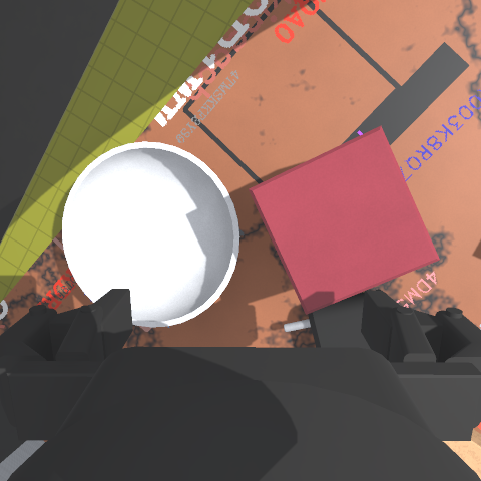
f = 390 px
Prompt: Is my end effector aligned on the cube at 344,221 inside 3.6 cm?
Response: nope

Prompt: From the camera's perspective on the wrist, up or down to point at the spot at pixel 325,262?
Response: up

Prompt: Does the bowl at 151,231 appear on the left or right relative to the tool tip?
Response: left

Prompt: What three-part shift, in the hand's frame, reaches the spot at pixel 125,149? In cm, please. Just the number. Positive means right and down and forward.
Response: -6.2, -5.5, 7.4

Prompt: How far does the arm still need to advance before the fingertips are even with the bowl at 151,231? In cm, please. Just the number.
Response: 9.2

Prompt: Say the depth of the cube at 344,221. In cm, please. Just the number.
Response: 16.0

Prompt: Tool tip moves 5.4 cm along its heading. Still short of the spot at pixel 325,262 afterwards?
Response: nope

Prompt: need to line the fingers up with the spot at pixel 325,262, which way, left or right?
Response: right

